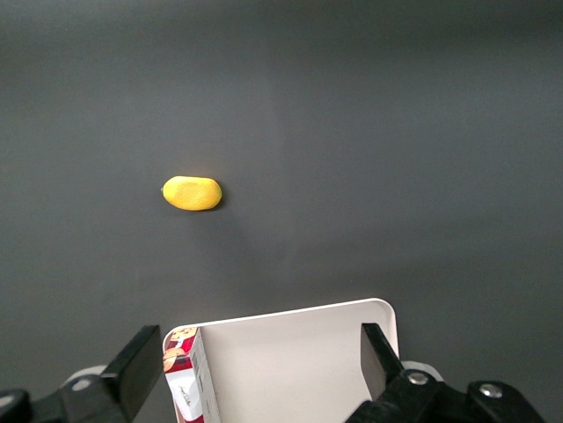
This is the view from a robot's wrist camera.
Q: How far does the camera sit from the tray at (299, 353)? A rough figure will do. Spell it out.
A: Fifty-six centimetres.
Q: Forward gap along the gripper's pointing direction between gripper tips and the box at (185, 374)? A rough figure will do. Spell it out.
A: Twenty-eight centimetres.
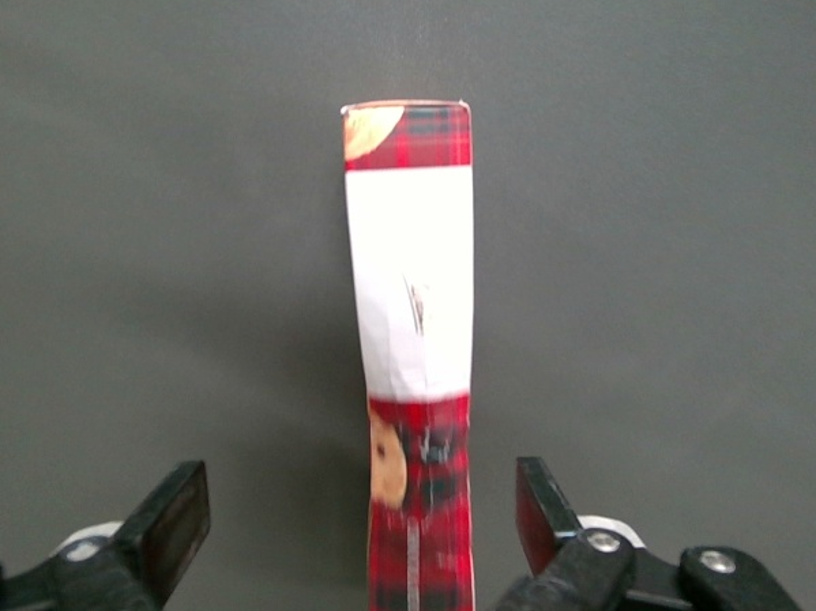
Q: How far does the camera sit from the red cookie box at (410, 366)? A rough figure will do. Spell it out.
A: Eighteen centimetres.
